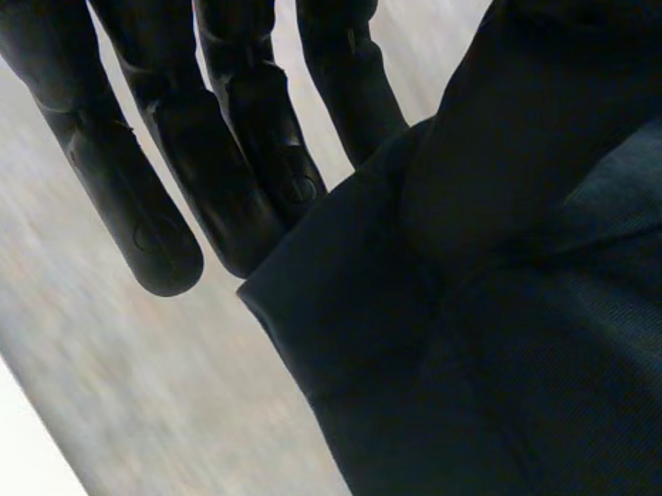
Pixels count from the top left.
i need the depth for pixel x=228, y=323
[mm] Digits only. 654
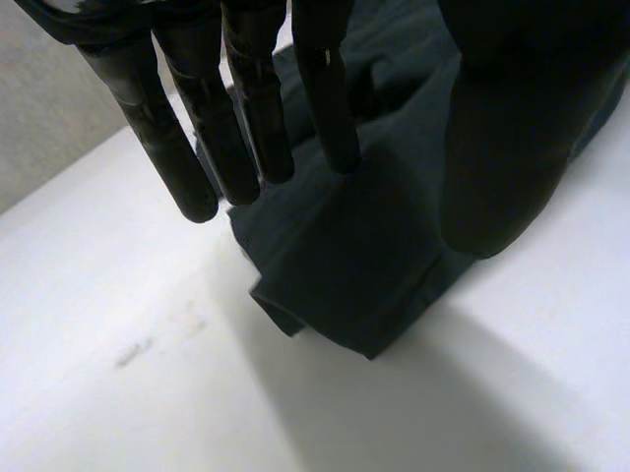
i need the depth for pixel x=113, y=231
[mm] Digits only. 377
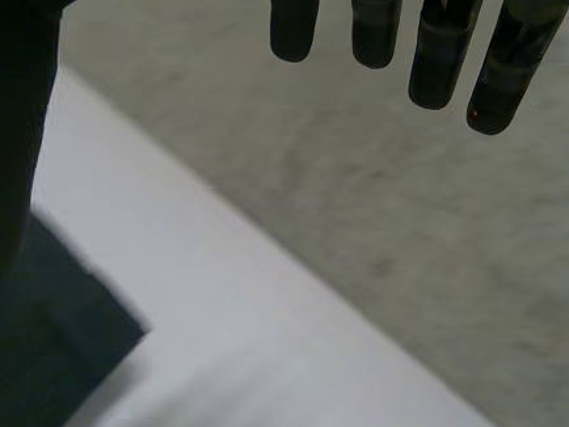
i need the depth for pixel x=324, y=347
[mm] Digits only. 577
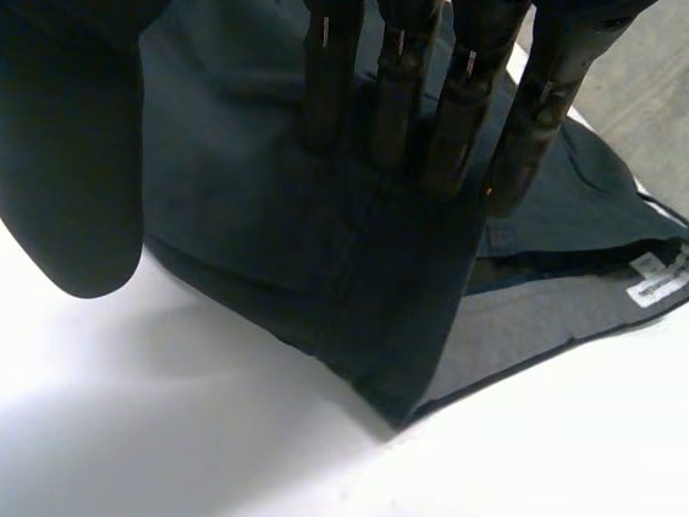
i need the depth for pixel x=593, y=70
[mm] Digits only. 659
